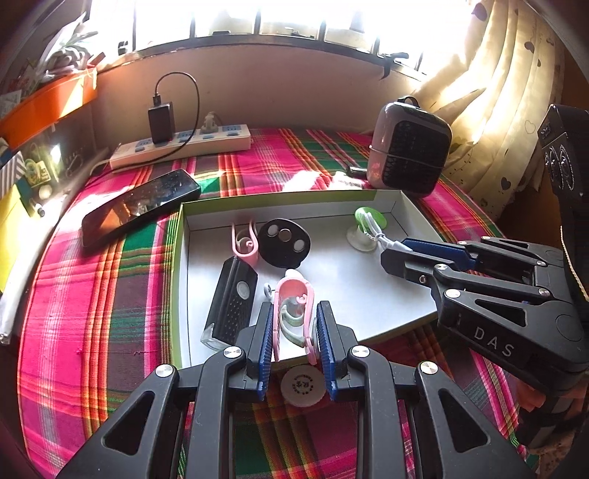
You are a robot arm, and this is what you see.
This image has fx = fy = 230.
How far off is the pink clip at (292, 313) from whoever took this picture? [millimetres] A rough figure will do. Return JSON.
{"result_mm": 117}
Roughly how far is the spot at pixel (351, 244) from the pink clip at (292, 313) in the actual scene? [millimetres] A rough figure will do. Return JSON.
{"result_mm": 122}
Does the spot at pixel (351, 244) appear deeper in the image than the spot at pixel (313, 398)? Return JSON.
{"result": true}
